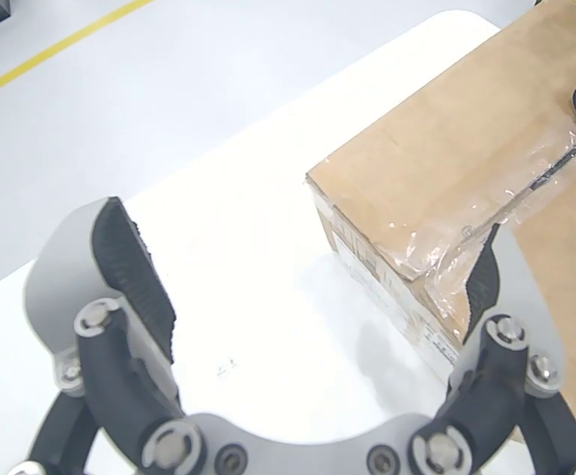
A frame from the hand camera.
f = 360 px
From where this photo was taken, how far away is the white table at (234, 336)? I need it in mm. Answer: 412 millimetres
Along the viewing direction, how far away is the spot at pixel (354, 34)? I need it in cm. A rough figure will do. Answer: 143 centimetres
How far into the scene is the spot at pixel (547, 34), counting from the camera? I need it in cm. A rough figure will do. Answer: 28 centimetres
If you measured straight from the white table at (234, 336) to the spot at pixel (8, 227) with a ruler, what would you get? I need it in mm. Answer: 1397 millimetres
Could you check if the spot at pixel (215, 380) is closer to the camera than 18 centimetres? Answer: No
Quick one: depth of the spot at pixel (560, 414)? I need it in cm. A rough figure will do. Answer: 8 centimetres
